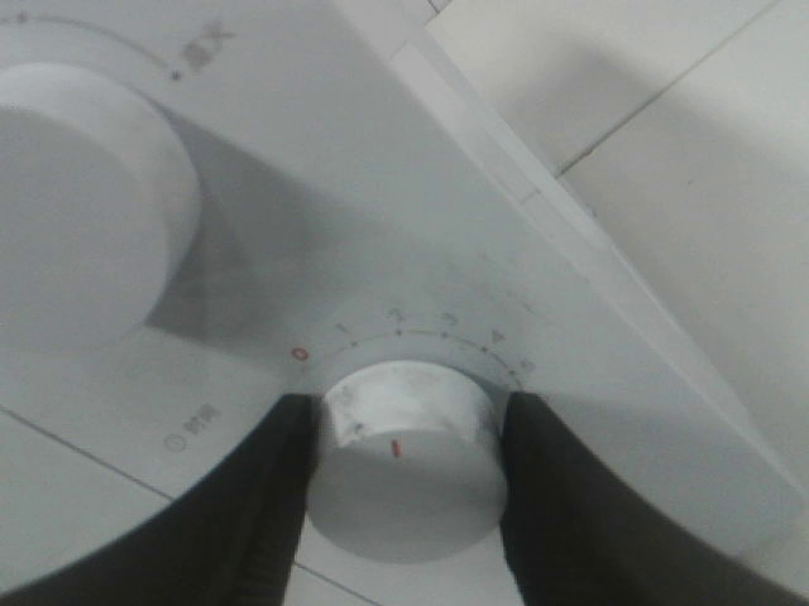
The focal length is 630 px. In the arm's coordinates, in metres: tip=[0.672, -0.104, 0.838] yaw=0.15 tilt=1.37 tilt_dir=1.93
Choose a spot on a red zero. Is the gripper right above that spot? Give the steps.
Red zero: pixel (298, 352)
Where the gripper would land: (405, 443)
Error right in the picture ≈ 0.000 m
Error up in the picture ≈ 0.006 m
Picture right, in the arm's axes = (cos(yaw), sin(yaw)) = (cos(0.15), sin(0.15)) = (0.989, 0.149)
Picture up, in the arm's axes = (-sin(yaw), cos(yaw)) = (-0.149, 0.989)
Move = error right · picture right + error up · picture up = 0.000 · (0.989, 0.149) + 0.006 · (-0.149, 0.989) = (-0.001, 0.006) m
Goal = tip + move = (0.672, -0.104) + (-0.001, 0.006) = (0.671, -0.098) m
Length of the move = √((-0.001)² + 0.006²) = 0.006 m
Lined up (within 0.02 m)? 0.006 < 0.02, so yes
